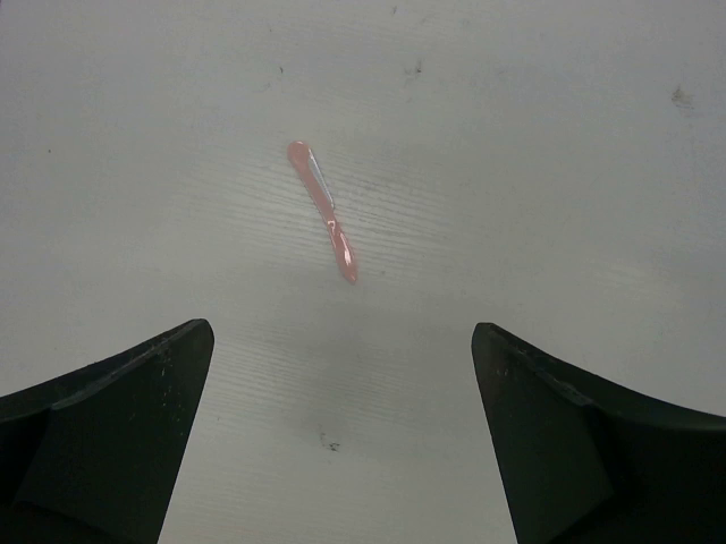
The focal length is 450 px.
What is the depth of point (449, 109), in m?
0.309
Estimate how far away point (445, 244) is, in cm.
31.3
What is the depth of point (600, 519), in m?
0.074
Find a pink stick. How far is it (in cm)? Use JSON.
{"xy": [324, 211], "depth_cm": 30.8}
